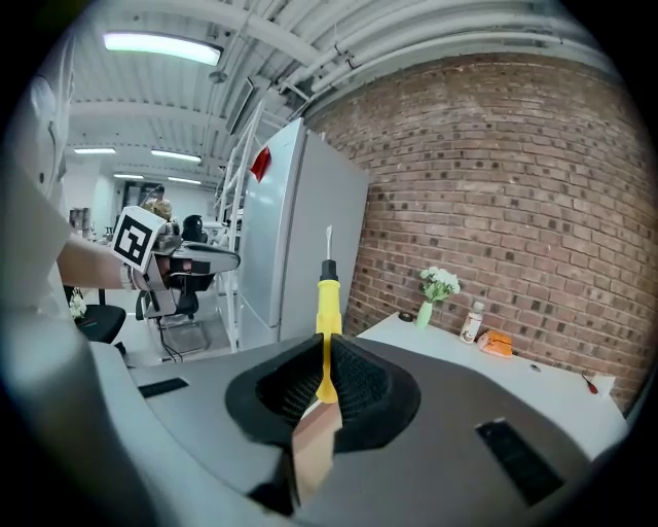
- lens-to-point (466,320) distance: 52.2 cm
- Euclidean distance point (213,320) to point (462,235): 220.3 cm
- point (214,271) z-depth: 21.8 cm
- foreground pick, point (233,180) vs point (304,222): Point (304,222)
- point (213,320) depth (from camera): 142.0 cm
- d(point (227,339), point (466,320)): 177.1 cm
- 3D distance between point (233,180) and point (214,271): 113.9 cm
